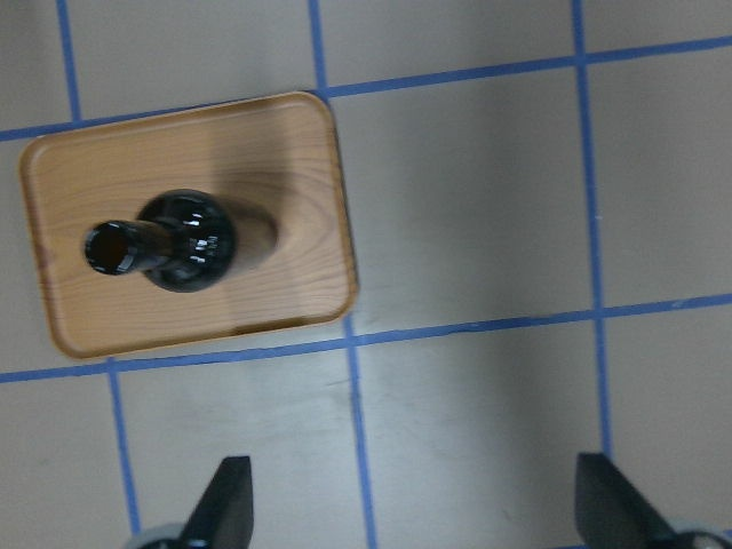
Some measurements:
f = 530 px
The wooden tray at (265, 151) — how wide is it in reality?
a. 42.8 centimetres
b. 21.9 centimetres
b
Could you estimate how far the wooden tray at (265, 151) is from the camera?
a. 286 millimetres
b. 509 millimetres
b
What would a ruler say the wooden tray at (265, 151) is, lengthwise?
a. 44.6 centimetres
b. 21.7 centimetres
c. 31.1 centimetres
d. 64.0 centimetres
c
